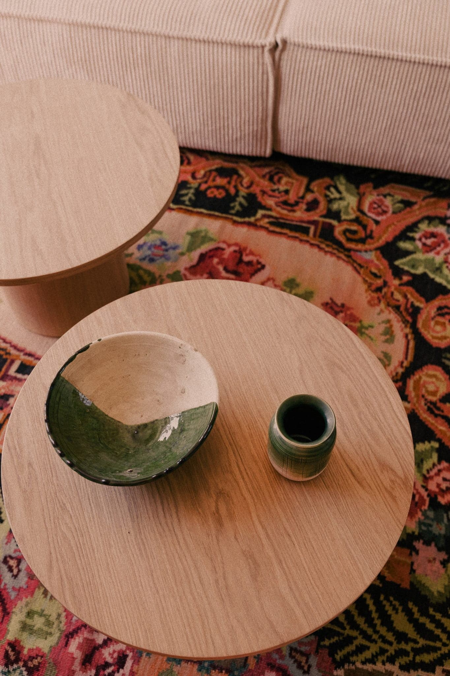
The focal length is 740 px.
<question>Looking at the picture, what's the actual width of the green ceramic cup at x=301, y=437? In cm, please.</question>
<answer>9.2 centimetres</answer>
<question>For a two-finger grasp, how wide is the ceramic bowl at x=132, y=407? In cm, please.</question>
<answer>26.1 centimetres</answer>
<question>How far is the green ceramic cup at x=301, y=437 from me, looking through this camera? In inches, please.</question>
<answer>41.5 inches</answer>
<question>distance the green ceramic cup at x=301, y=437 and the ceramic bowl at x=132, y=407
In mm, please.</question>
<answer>262 millimetres</answer>
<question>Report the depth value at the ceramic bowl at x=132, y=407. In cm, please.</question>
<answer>112.6 centimetres</answer>
